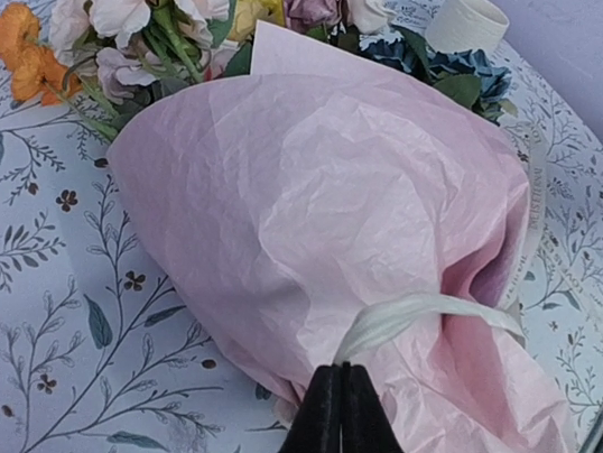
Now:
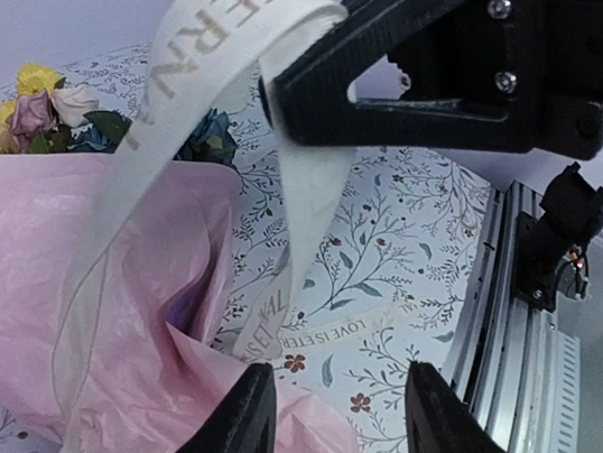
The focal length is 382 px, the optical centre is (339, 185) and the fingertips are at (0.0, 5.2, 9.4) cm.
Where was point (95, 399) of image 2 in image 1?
[396, 376]
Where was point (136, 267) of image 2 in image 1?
[440, 219]
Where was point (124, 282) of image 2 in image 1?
[432, 232]
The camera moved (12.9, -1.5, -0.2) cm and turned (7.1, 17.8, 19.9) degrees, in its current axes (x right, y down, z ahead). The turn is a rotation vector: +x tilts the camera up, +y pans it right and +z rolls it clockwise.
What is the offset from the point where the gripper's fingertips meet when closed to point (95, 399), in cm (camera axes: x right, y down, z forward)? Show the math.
Same point in image 1: (396, 376)
Lens distortion: too large to triangulate
Estimated depth ≈ 14.2 cm
Right of the camera ≈ -12.1 cm
Down from the camera ≈ 10.6 cm
From the fingertips = (right, down, depth) − fingertips = (-12.1, 10.6, 14.2) − (0.0, 5.2, 9.4) = (-12.1, 5.4, 4.8) cm
Would closing now pinch that exact spot? no
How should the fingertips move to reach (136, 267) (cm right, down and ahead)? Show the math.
Same point in image 1: (440, 219)
Lens distortion: too large to triangulate
Estimated depth ≈ 21.3 cm
Right of the camera ≈ -12.8 cm
Down from the camera ≈ 5.1 cm
From the fingertips = (right, down, depth) − fingertips = (-12.8, 5.1, 21.3) − (0.0, 5.2, 9.4) = (-12.8, -0.1, 11.9) cm
Would closing now pinch that exact spot? no
